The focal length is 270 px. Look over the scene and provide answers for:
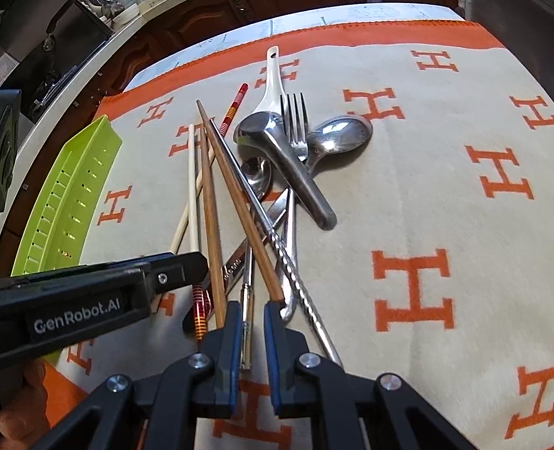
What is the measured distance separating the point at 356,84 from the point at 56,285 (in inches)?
10.12

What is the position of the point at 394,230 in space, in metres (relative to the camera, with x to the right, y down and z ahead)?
(0.069, 0.002, 0.145)

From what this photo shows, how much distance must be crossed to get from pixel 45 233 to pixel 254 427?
0.353m

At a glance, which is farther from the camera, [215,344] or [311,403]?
[215,344]

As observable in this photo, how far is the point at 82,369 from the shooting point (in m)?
0.162

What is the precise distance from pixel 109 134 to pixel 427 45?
40.9cm

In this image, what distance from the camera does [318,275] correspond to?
0.147 m

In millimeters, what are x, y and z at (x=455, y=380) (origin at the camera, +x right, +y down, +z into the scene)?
(94, 76, 95)

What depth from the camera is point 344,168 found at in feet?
0.574

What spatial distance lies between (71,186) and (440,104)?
0.364 metres

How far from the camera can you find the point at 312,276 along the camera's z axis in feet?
0.484

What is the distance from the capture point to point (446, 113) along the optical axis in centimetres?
17.1

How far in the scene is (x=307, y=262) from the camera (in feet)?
0.501

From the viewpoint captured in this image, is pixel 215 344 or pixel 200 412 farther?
pixel 215 344

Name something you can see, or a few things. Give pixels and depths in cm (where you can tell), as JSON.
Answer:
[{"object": "thin metal handle", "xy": [248, 323]}, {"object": "brown chopsticks", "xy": [238, 197], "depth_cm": 17.5}, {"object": "twisted metal chopstick", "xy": [294, 275], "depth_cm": 14.3}]

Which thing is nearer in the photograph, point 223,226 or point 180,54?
point 223,226

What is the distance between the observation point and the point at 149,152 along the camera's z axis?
0.265 metres

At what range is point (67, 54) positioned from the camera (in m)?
0.560
